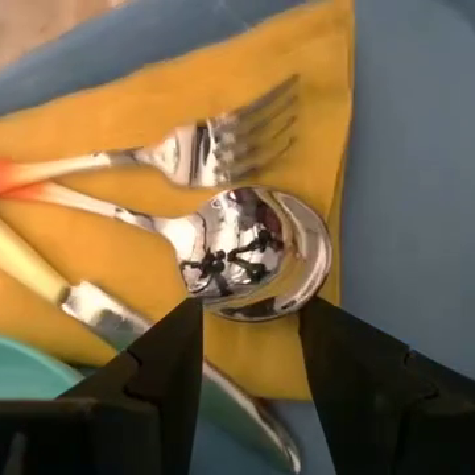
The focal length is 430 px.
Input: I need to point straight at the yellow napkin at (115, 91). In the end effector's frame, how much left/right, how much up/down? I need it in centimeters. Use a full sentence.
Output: It's 5.1 cm left and 5.1 cm up in the gripper's frame.
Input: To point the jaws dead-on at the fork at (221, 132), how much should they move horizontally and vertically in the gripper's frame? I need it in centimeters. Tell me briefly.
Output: Shift 0.6 cm left and 3.9 cm up.
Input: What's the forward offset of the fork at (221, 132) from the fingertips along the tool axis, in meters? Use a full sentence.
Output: Counting only the direction the gripper points, the fork at (221, 132) is ahead of the jaw tips by 0.056 m.
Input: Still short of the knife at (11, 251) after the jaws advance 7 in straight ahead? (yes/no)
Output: No.
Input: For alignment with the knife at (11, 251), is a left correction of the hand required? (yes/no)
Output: Yes.
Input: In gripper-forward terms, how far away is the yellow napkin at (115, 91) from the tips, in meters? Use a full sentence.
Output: The gripper's remaining advance to be level with the yellow napkin at (115, 91) is 0.098 m.
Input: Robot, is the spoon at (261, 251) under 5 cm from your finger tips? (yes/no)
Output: Yes.
